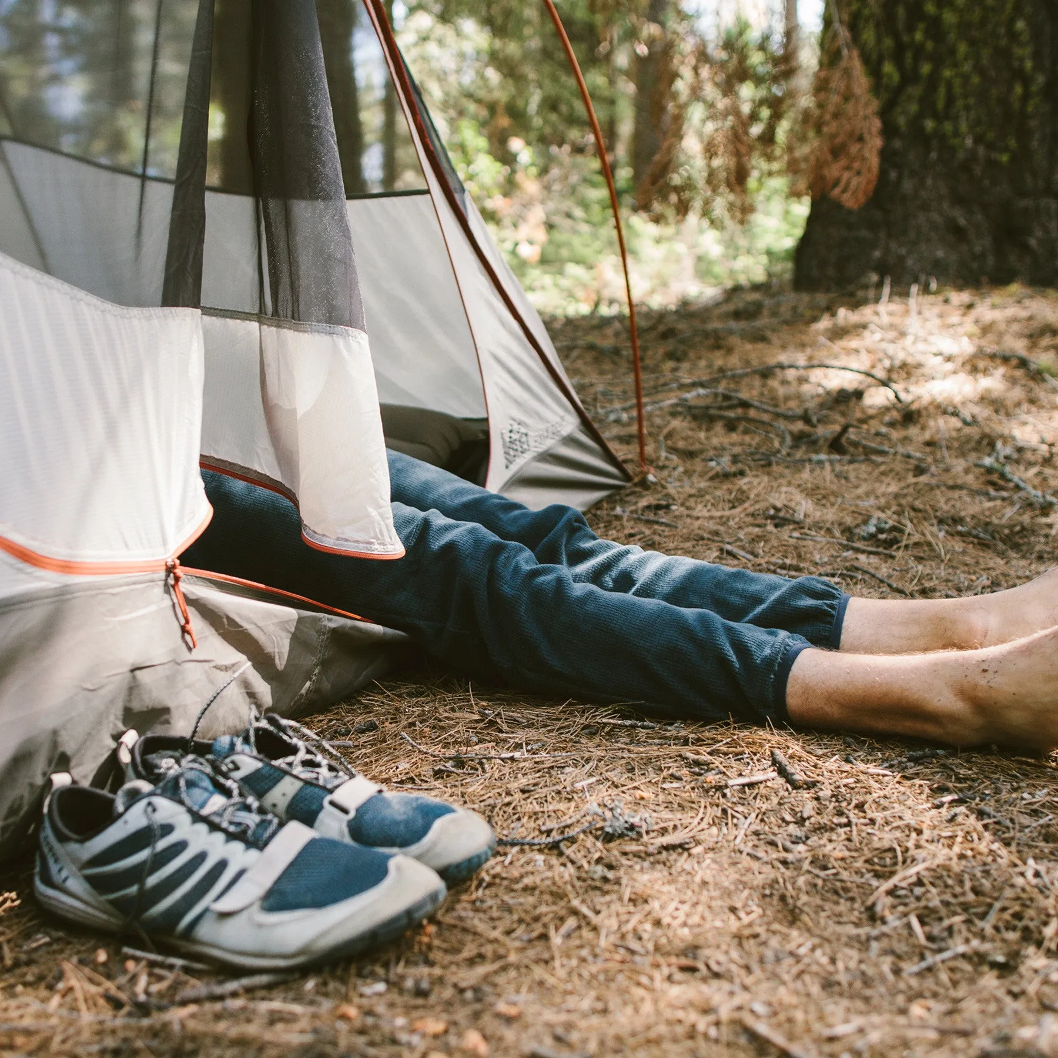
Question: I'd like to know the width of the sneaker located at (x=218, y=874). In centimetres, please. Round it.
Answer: My estimate is 12 cm.

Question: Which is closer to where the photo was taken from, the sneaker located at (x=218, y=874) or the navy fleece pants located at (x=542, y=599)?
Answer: The closer one is the sneaker.

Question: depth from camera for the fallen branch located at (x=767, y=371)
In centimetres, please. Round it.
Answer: Roughly 224 cm from the viewpoint.

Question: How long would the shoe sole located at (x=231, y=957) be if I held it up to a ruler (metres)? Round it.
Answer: I'd put the shoe sole located at (x=231, y=957) at 0.27 m.

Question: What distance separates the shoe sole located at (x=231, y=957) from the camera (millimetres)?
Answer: Depth: 929 mm.

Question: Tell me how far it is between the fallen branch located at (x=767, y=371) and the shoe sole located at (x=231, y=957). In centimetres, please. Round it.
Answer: 153 cm or so.

